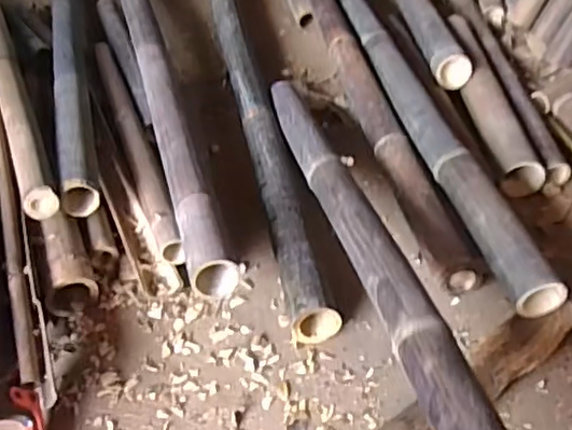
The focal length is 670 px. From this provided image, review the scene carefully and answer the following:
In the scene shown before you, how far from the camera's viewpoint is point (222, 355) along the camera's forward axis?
0.935m

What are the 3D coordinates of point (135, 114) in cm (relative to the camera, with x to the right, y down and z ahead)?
(-29.3, -19.2, 127.5)

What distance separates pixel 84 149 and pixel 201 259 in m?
0.340

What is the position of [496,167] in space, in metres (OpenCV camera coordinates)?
(0.366, -0.082, 1.189)

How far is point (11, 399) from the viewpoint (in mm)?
799

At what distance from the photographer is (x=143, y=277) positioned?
39.38 inches

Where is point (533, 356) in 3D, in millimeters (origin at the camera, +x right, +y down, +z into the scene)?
(321, 185, 879)

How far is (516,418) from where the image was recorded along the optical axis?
858mm

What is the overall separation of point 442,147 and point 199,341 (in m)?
0.513

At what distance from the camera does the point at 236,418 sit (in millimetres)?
858

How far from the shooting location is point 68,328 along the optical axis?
3.150 ft

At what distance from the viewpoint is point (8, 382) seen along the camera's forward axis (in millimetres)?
804

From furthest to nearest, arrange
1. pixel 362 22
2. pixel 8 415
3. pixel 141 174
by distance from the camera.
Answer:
pixel 362 22 → pixel 141 174 → pixel 8 415

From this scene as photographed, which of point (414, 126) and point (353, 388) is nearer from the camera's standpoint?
point (353, 388)

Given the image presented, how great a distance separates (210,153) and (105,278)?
365mm

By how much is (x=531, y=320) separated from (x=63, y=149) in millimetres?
761

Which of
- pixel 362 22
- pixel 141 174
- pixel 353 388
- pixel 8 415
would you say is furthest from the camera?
pixel 362 22

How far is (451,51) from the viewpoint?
1.348 meters

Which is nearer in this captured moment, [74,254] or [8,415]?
[8,415]

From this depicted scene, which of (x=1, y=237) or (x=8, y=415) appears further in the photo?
(x=1, y=237)

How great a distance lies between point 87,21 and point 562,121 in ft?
3.747

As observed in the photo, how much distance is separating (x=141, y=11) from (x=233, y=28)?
0.683ft

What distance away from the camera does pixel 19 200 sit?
1.002 metres
